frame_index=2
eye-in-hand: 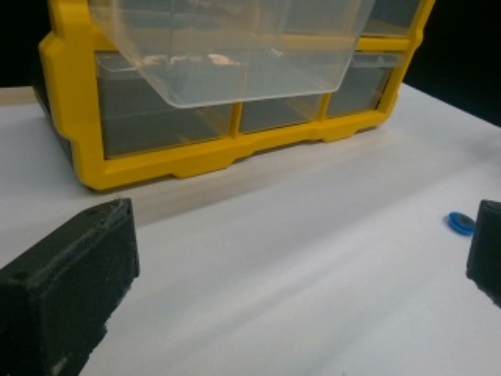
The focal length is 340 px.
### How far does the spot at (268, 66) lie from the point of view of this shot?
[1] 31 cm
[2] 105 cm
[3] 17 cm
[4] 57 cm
3

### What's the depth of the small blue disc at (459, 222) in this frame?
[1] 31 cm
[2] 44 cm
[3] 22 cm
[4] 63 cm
1

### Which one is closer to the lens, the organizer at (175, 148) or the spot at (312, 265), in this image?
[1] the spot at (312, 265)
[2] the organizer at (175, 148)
1

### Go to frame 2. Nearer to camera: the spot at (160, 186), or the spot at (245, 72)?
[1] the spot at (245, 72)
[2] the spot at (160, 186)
1

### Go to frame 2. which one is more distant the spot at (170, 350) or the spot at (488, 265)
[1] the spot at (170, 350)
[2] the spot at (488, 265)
1

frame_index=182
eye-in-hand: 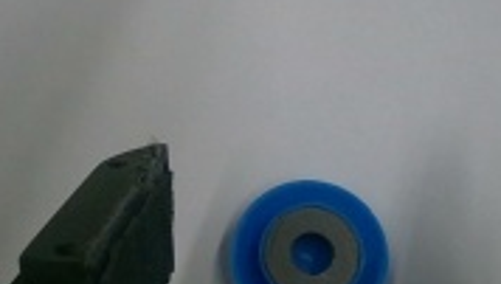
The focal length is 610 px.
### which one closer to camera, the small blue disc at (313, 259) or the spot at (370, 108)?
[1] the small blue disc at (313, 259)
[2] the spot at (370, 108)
1

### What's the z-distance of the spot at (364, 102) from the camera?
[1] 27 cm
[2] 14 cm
2

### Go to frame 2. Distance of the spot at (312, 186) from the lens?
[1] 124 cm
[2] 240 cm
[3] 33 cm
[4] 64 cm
3

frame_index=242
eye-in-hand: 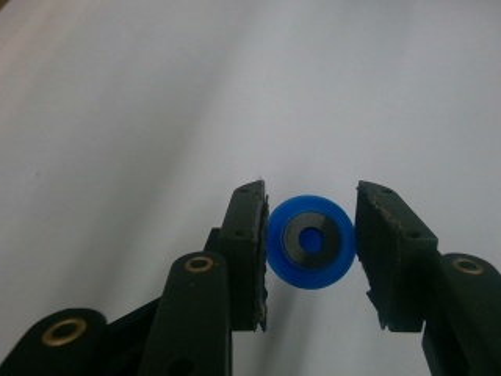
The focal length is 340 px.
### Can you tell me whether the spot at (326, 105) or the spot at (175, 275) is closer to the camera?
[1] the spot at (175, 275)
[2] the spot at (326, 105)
1

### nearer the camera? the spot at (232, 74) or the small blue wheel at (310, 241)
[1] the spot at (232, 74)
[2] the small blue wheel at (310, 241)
2

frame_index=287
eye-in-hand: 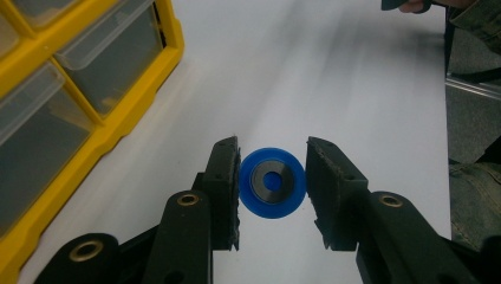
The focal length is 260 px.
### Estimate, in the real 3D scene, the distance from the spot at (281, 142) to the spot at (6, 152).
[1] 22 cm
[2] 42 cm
1

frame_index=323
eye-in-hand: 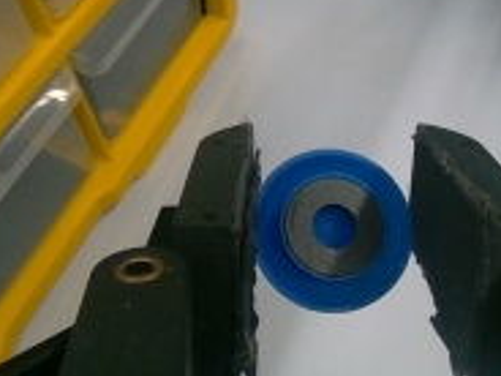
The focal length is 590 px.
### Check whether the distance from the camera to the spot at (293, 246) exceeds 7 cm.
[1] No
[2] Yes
2

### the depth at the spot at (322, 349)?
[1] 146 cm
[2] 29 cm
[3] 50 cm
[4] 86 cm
2

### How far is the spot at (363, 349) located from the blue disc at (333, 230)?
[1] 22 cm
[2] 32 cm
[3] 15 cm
1

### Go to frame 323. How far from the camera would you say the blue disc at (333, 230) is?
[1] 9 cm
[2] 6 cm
1

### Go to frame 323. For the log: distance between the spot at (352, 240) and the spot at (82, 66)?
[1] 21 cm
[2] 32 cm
1

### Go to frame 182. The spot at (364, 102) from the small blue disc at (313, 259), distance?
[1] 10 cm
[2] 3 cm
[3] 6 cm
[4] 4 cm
4

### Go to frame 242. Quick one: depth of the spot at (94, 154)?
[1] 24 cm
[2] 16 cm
2

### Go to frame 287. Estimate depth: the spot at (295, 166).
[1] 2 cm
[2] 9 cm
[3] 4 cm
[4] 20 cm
2

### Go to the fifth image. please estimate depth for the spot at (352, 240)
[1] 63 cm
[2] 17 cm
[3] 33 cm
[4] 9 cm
4

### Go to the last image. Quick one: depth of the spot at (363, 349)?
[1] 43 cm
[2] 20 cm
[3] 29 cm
3

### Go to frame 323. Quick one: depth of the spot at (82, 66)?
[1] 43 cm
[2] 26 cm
2

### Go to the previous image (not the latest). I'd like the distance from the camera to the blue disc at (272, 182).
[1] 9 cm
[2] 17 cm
1

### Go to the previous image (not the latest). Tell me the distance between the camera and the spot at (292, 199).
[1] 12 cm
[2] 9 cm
2

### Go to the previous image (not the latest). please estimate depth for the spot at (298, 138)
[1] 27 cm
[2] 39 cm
1

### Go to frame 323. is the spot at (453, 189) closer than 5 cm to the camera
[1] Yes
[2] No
2

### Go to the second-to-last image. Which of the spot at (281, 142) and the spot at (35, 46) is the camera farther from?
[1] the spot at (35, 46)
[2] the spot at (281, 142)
2

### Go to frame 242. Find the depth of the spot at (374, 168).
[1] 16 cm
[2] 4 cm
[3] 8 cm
1

